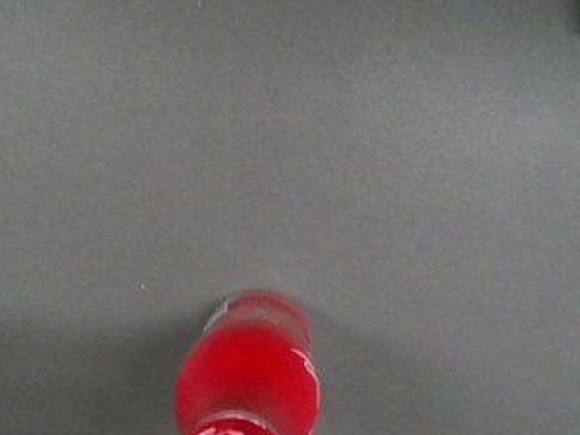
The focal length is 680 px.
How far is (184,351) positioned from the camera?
0.342 metres

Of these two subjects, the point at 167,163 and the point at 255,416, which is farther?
the point at 167,163

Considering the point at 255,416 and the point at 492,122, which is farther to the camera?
the point at 492,122

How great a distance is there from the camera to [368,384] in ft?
1.134

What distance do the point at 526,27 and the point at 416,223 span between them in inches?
4.40

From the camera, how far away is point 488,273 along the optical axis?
0.347 m

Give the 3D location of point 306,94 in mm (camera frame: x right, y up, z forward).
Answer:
(8, 60, 342)

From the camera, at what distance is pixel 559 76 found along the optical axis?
13.64 inches

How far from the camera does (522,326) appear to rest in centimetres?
34.8

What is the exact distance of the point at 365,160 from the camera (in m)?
0.344

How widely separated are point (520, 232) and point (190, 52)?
0.189 m

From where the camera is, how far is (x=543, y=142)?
0.347 metres

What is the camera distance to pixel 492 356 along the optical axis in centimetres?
34.8

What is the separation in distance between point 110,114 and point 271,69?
82 millimetres

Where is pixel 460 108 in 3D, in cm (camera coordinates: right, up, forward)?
(8.5, 5.4, 34.5)

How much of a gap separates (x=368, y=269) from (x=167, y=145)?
4.64 inches

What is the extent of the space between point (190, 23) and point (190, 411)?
206 millimetres

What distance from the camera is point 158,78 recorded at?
34.0cm

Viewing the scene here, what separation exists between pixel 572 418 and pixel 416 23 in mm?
219

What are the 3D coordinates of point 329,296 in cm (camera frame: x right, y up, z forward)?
(2.0, -4.0, 34.4)
